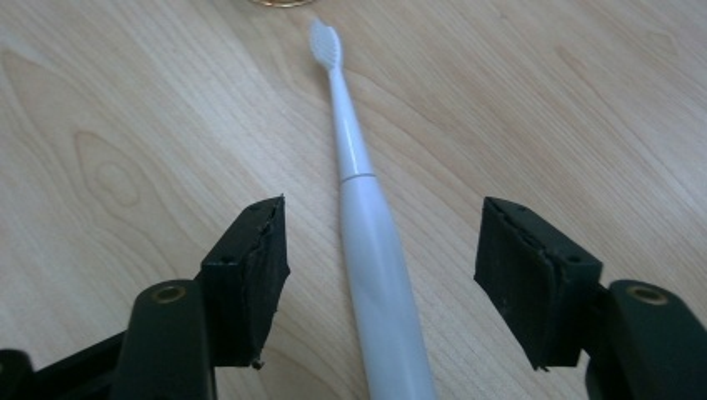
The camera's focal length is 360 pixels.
A string stretched from the white toothbrush at (x=367, y=225) to pixel (x=484, y=19) would measure 14 cm.
The depth at the white toothbrush at (x=367, y=225) is 15 cm.
Pixel (x=335, y=55) sits 18 cm from the camera.
Seen from the camera, pixel (x=474, y=105) lies at a depth of 19 cm.
The estimated distance from pixel (x=384, y=104) to pixel (x=657, y=130) is 15 cm.
The range from the camera to pixel (x=411, y=122) is 19 cm.
